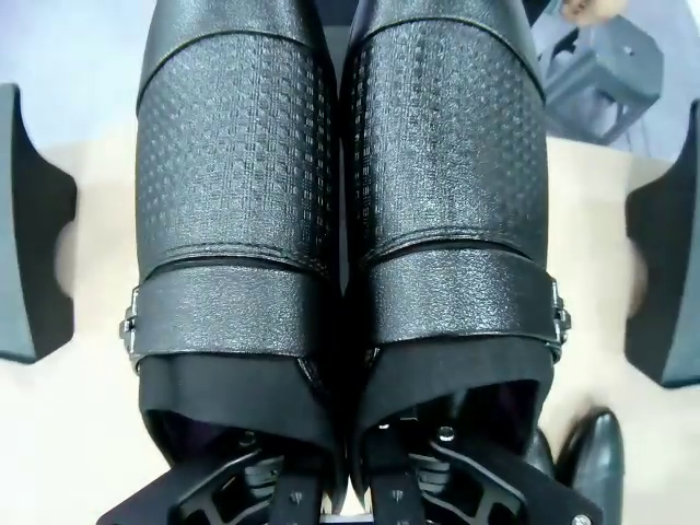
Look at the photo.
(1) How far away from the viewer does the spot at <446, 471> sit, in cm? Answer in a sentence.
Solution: The spot at <446, 471> lies at roughly 10 cm from the camera.
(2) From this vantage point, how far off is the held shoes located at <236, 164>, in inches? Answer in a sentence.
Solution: In camera coordinates, the held shoes located at <236, 164> has a depth of 4 in.
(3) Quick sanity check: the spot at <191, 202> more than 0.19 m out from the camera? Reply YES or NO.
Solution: NO
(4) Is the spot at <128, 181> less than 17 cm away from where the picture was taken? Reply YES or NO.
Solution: NO
